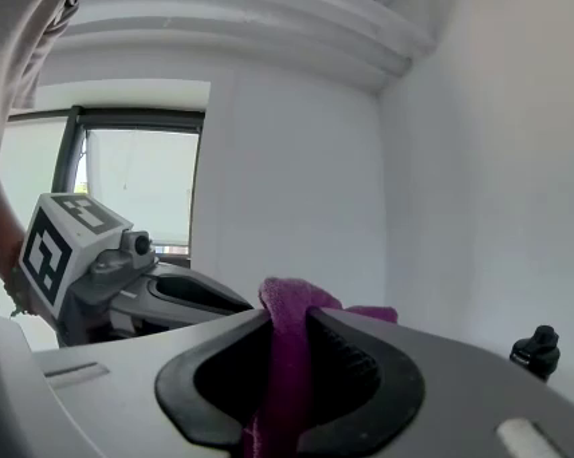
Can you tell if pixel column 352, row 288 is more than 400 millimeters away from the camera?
Yes
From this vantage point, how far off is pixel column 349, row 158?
Approximately 106.3 centimeters
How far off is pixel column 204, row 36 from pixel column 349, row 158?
Approximately 101.7 centimeters
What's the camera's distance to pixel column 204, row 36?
Approximately 71.6 centimeters
